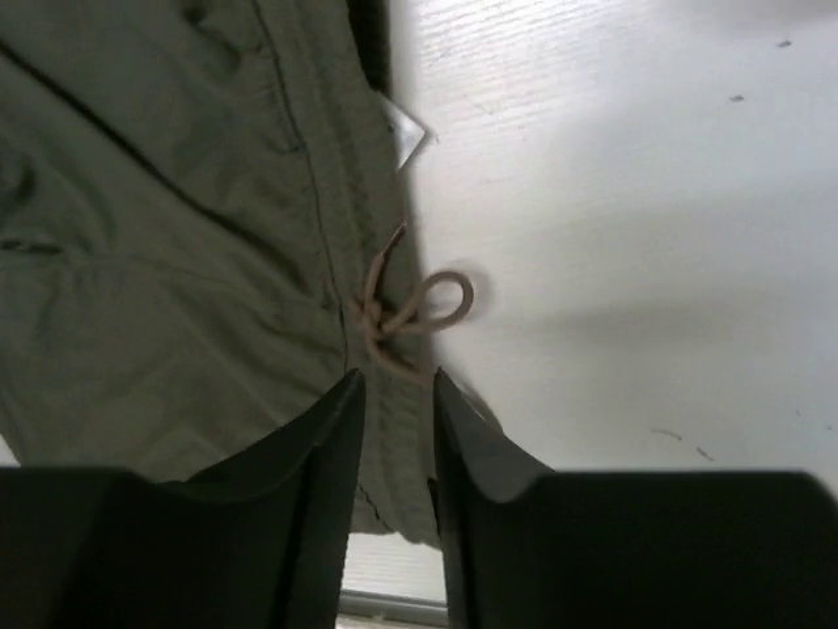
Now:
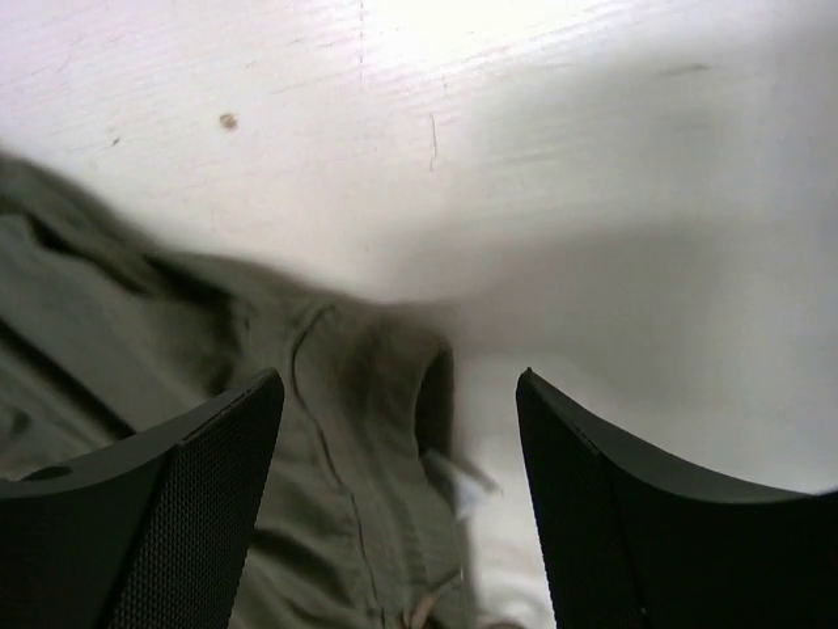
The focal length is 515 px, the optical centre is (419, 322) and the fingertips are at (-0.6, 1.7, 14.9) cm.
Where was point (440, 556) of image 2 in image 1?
[384, 199]
